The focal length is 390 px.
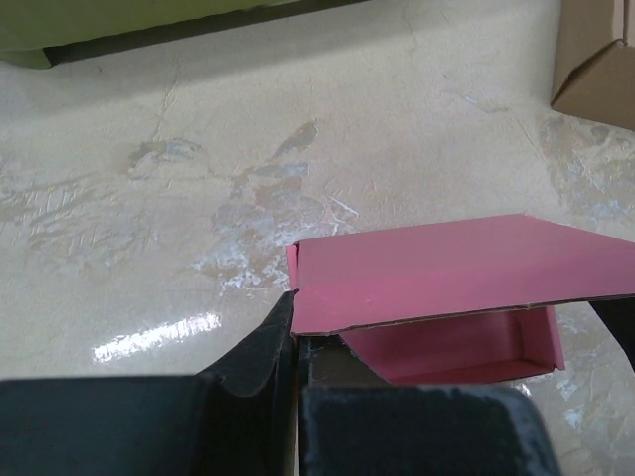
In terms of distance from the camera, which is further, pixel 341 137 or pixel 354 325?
pixel 341 137

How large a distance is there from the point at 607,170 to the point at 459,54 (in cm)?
12.4

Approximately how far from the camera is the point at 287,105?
254 millimetres

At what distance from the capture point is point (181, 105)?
0.25 meters

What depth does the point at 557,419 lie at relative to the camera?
0.21m

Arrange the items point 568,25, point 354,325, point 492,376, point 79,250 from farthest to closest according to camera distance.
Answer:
point 568,25
point 79,250
point 492,376
point 354,325

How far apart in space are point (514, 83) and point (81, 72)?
0.29m

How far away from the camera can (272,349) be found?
0.09 meters

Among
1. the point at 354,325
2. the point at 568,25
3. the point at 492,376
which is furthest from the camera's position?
the point at 568,25

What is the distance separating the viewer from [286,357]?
0.287ft

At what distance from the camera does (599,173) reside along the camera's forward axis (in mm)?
245

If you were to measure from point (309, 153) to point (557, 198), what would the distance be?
15.9 centimetres

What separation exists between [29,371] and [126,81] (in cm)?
18.4

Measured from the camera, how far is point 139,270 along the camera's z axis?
8.86 inches

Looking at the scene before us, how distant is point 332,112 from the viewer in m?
0.25

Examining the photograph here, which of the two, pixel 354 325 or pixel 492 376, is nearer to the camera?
pixel 354 325

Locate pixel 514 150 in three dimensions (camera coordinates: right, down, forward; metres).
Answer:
(0.128, -0.057, 0.248)

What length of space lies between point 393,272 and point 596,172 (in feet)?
0.68

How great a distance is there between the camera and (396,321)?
100 millimetres

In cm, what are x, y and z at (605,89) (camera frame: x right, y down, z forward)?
(17.3, -8.9, 22.7)

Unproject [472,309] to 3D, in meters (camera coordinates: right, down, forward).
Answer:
(0.041, 0.019, 0.102)

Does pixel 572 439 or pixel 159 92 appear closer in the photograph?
pixel 572 439

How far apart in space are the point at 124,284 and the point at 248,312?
2.90 inches
